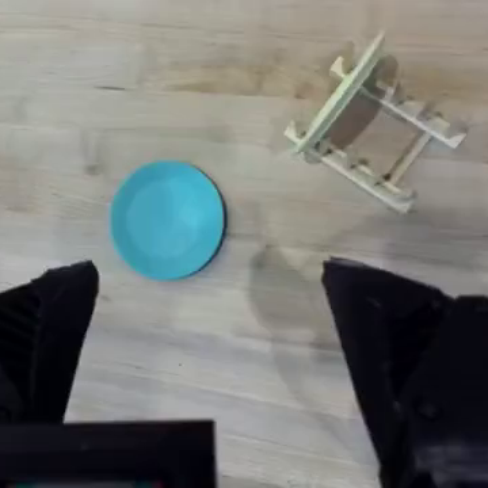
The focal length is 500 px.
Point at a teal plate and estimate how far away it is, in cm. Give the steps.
Location: (168, 208)
Edges: (167, 161), (167, 279)
Span in pixels = 279 - 161 = 118 px
Real span ≈ 11.4 cm
Depth = focal length × real span / span in pixels = 500 × 11.4 / 118 = 48.3 cm
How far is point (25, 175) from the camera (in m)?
0.521
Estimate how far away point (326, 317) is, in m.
0.449
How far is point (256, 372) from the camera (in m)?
0.463
